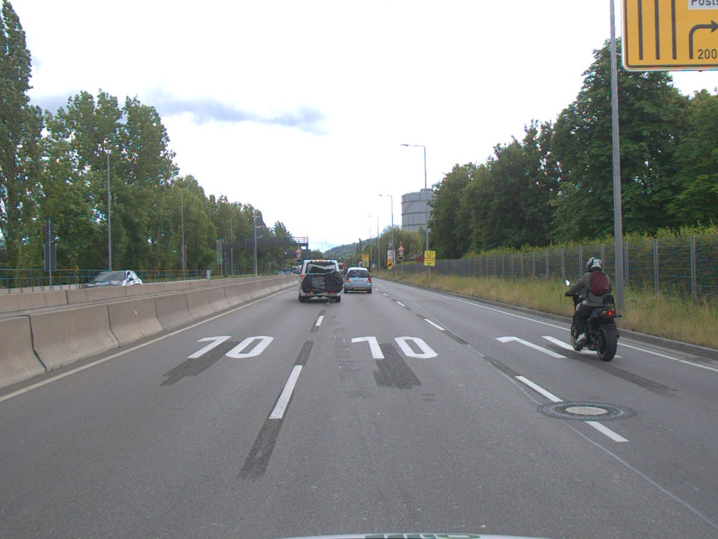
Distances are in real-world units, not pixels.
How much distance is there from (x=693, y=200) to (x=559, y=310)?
18348 millimetres

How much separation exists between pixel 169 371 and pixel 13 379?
214 centimetres

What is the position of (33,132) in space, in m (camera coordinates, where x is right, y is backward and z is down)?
(-23.19, -52.44, -9.31)

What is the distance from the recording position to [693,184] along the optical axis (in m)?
36.1

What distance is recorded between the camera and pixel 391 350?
13621 millimetres

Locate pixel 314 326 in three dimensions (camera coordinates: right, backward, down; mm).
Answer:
(-1183, -19423, 1446)

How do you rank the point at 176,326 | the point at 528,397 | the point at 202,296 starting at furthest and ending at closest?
the point at 202,296
the point at 176,326
the point at 528,397

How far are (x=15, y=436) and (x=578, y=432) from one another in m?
5.25

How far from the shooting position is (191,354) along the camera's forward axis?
1304 cm

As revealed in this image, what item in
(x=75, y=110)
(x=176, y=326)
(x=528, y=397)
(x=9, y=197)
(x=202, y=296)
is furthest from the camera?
(x=75, y=110)

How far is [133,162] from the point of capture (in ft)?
259

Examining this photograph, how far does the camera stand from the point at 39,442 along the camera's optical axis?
650 centimetres

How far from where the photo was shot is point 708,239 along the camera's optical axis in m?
20.2

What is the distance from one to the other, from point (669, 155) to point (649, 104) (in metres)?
3.17

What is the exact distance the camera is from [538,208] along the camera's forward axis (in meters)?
64.2

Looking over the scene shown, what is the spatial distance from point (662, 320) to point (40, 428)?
1320 centimetres

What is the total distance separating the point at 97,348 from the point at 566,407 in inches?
330

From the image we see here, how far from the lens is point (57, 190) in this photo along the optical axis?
65.9m

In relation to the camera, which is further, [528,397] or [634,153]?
[634,153]

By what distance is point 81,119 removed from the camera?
77494mm

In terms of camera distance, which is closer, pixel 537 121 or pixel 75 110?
pixel 537 121

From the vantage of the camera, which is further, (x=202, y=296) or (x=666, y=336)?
(x=202, y=296)

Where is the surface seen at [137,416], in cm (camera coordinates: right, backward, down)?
(-229, -761, 145)
